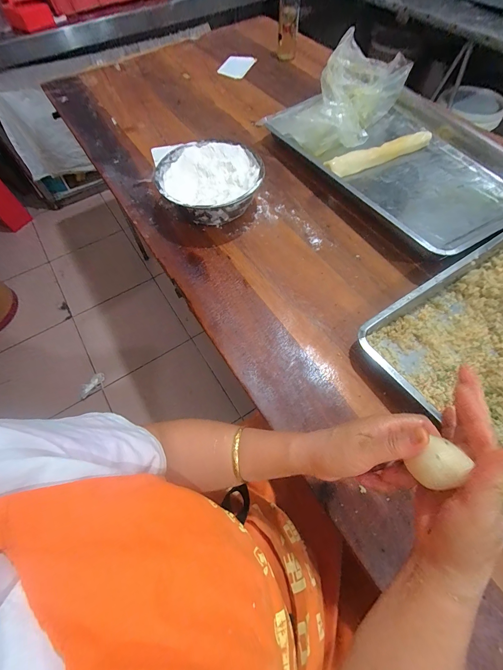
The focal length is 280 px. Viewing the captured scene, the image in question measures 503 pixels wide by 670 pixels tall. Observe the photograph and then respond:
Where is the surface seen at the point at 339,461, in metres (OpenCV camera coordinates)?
(0.084, 0.121, 0.273)

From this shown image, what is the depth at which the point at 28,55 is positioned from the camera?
1108 mm

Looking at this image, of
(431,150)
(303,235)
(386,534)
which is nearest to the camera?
(386,534)

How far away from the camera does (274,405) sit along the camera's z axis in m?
0.446

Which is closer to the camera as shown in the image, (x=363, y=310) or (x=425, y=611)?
(x=425, y=611)

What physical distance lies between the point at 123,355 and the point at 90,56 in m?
1.314

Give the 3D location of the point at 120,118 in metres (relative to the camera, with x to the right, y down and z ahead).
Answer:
(-0.412, -0.686, 0.896)

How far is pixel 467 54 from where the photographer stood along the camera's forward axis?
1168 millimetres

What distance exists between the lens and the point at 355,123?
2.212 ft

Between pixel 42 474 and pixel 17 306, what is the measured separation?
1473mm

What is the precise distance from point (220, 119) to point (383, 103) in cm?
44.7

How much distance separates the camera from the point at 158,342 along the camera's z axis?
4.109 ft

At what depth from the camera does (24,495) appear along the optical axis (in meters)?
0.160

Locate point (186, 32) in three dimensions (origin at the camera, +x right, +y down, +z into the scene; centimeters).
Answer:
(-30.2, -142.6, 133.4)

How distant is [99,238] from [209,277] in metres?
1.288

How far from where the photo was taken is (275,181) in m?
0.698

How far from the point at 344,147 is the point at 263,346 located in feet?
1.989

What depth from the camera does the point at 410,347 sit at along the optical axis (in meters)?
0.479

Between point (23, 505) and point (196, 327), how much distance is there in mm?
1133

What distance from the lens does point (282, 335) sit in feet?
1.660

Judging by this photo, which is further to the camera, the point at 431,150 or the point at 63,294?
the point at 63,294

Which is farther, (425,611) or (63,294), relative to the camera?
(63,294)

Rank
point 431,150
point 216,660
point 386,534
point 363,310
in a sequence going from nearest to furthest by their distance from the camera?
point 216,660 < point 386,534 < point 363,310 < point 431,150
